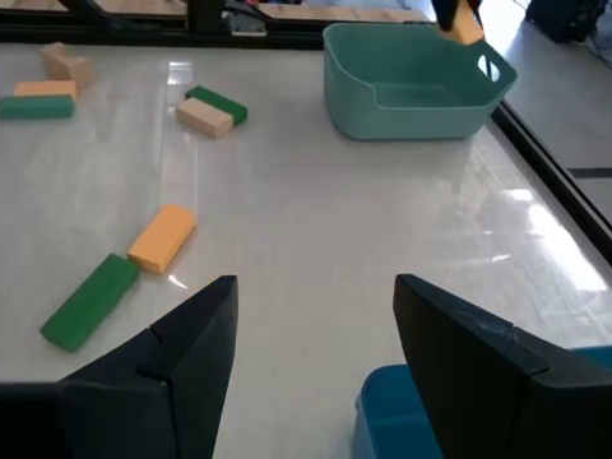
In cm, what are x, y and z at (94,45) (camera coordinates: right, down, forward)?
(-29.3, -25.6, 55.5)

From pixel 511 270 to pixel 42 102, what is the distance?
0.498 metres

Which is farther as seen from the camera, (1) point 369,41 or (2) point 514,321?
(1) point 369,41

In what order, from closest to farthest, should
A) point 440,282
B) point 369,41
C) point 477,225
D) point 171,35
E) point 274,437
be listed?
1. point 274,437
2. point 440,282
3. point 477,225
4. point 369,41
5. point 171,35

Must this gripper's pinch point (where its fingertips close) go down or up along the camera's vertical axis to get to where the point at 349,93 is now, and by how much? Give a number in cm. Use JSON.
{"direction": "up", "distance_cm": 15.7}

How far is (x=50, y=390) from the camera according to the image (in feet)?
0.108

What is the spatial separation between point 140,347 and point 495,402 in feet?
0.191

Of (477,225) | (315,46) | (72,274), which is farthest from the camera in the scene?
(315,46)

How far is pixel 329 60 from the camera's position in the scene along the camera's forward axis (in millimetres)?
448

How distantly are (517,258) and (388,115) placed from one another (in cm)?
18.8

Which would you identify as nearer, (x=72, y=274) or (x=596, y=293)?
(x=72, y=274)

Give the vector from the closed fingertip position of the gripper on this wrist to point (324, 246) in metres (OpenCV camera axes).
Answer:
(0.010, -0.003, 0.251)

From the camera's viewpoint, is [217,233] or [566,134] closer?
[217,233]

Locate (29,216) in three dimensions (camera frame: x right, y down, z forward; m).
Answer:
(-0.237, -0.012, 0.343)

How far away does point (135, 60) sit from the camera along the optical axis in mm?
539

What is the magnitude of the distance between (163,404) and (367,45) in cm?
52.9

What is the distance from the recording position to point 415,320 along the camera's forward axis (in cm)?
9.7

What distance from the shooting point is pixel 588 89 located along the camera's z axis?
100.07 inches

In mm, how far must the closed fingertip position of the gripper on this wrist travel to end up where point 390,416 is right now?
186

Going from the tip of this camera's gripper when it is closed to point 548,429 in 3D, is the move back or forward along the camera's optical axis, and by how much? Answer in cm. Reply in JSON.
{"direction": "back", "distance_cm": 5.1}

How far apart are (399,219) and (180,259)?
7.95 inches

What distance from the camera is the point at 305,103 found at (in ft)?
1.680

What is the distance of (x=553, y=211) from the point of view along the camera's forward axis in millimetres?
431

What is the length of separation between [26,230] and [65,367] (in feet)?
0.448

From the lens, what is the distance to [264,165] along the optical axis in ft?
1.396

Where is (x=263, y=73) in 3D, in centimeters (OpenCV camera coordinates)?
(-5.8, -21.0, 55.2)

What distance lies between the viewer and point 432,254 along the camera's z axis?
14.57 inches
